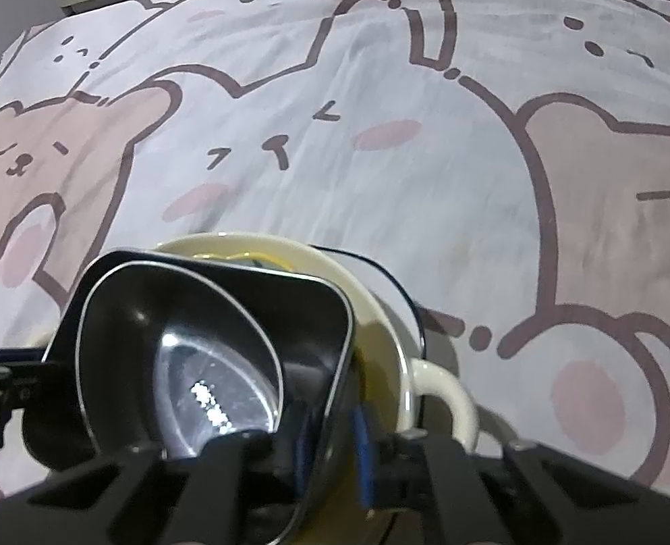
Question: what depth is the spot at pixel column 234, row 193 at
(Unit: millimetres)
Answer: 354

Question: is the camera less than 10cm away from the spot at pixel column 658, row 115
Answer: Nope

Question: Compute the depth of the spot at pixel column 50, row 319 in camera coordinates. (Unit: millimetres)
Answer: 330

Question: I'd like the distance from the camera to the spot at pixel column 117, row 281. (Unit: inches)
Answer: 7.4

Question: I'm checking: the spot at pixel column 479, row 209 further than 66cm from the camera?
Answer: Nope

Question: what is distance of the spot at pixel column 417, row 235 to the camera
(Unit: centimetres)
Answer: 30.8

